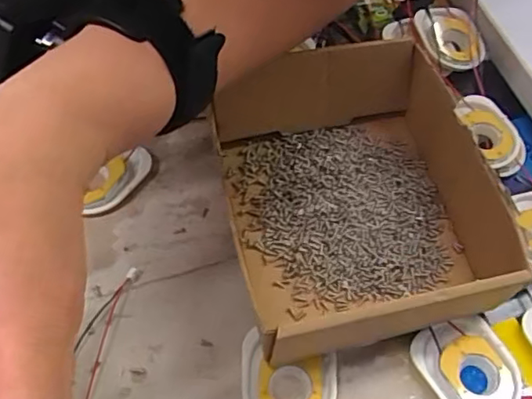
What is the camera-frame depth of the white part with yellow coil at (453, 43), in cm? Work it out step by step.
Edges: (433, 7), (465, 71)
Physical size parallel to the image plane ≈ 5.3 cm
Size in pixels = √((465 - 433)² + (71 - 7)²) = 72 px
Focal length ≈ 580 px
Distance from the camera = focal length × physical size / size in pixels = 580 × 5.3 / 72 = 42.7 cm
